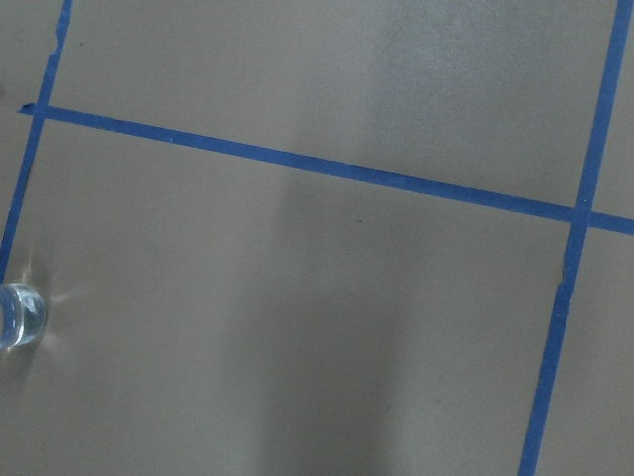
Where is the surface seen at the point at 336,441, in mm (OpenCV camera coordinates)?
(12, 139, 311)

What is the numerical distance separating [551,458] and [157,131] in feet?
1.15

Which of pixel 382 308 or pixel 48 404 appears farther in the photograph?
pixel 48 404

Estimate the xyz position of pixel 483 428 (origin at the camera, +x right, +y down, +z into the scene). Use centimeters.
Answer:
(10.8, 12.5, 29.8)

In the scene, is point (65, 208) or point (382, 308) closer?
point (382, 308)

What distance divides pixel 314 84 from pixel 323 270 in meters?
0.13

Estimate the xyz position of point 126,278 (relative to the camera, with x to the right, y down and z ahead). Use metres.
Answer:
(-0.142, 0.031, 0.340)

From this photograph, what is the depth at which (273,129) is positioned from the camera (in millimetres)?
330

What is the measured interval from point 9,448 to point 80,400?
0.232ft

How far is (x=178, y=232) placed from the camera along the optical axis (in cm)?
33.6

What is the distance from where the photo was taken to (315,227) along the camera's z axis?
322 mm

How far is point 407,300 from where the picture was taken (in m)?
0.31

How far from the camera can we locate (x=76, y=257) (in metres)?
0.35

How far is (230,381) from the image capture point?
0.32 metres

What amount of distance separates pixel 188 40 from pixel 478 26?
21.0cm

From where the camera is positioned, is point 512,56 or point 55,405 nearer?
point 512,56

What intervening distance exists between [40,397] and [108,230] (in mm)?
136

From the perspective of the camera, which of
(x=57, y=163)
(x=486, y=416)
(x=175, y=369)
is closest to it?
(x=486, y=416)

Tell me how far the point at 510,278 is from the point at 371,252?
92mm

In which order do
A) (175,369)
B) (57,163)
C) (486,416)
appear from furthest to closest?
1. (57,163)
2. (175,369)
3. (486,416)

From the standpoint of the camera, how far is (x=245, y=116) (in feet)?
1.09

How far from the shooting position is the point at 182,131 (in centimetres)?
34.0

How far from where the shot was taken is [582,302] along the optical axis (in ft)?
0.96
